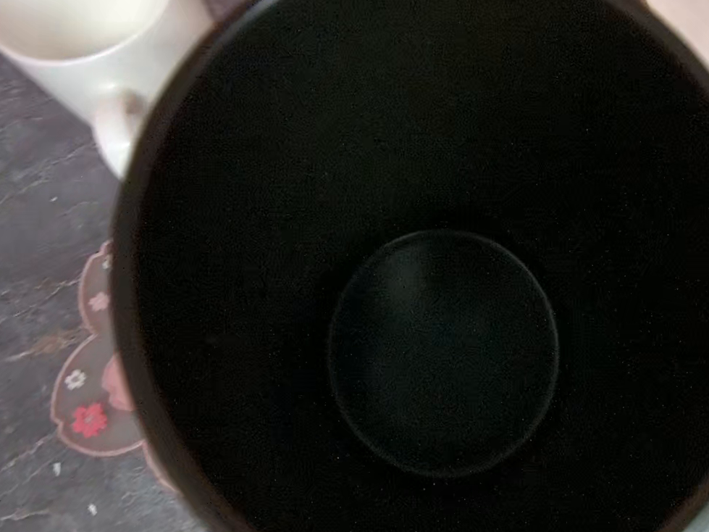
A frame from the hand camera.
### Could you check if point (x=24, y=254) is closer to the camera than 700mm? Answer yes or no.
yes

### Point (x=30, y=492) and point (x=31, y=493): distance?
1mm

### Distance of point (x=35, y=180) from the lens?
351mm

